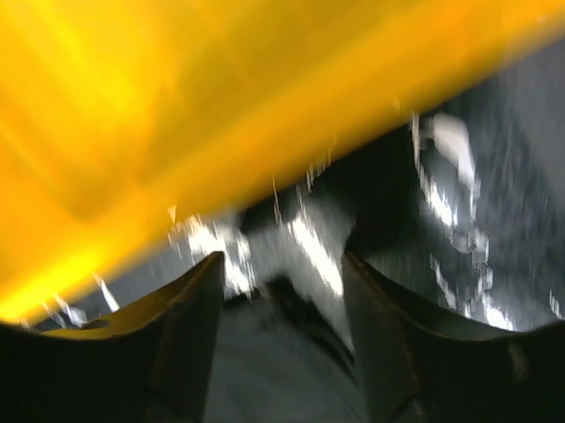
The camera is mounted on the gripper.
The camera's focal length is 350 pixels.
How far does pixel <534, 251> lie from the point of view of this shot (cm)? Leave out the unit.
13.1
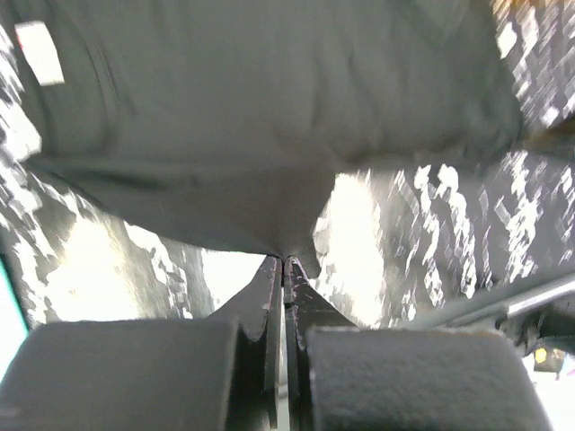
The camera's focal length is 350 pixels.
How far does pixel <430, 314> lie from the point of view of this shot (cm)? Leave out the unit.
47.3
